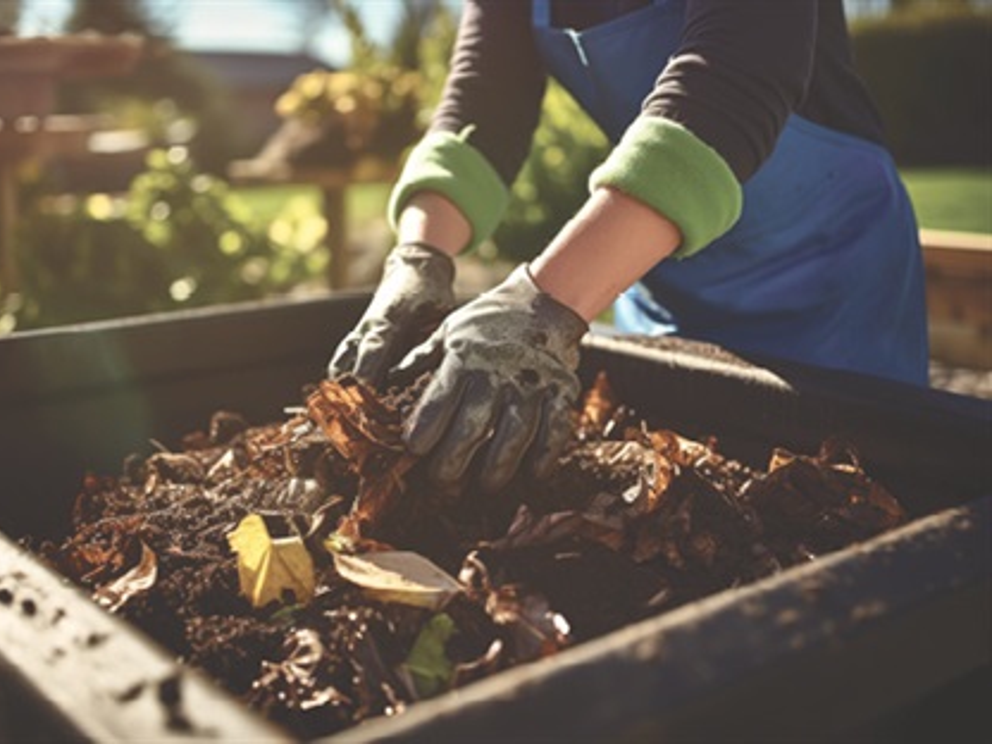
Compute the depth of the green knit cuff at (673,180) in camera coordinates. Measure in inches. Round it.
Depth: 58in.
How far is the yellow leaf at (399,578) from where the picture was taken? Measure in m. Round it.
Estimated at 1.32m.
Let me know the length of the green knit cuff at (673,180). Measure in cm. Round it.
Somewhere around 12cm.
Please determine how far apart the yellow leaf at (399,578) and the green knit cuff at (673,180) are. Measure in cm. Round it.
That's roughly 43cm.
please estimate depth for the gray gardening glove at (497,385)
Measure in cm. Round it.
I'd estimate 142cm.
